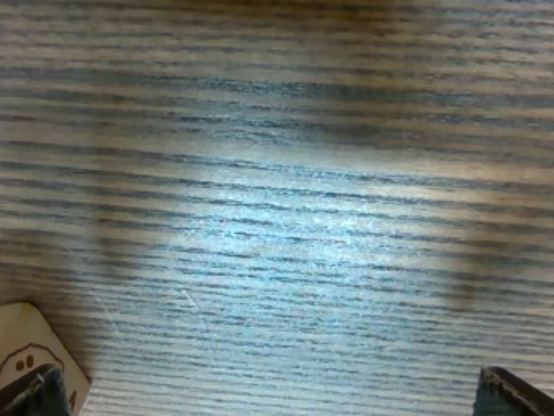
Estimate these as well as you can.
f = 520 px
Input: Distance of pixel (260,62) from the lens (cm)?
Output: 8 cm.
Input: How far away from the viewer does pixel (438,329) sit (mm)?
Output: 111 mm.
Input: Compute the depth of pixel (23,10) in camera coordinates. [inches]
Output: 3 in.
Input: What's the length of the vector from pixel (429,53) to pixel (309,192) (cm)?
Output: 3 cm.
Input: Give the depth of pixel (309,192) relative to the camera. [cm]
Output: 9 cm.
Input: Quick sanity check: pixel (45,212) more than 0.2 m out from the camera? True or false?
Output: False.
